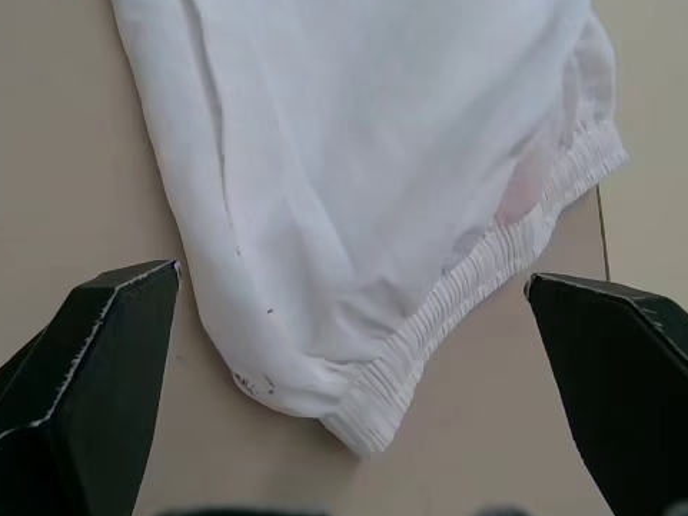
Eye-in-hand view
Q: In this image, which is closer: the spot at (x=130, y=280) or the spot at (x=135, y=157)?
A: The spot at (x=130, y=280)
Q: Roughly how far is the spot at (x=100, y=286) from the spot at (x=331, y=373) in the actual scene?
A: Approximately 4.2 inches
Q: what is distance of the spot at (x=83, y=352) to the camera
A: Approximately 2.5 inches
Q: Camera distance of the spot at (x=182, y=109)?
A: Approximately 6.6 inches
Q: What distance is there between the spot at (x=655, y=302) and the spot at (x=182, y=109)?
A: Approximately 5.4 inches
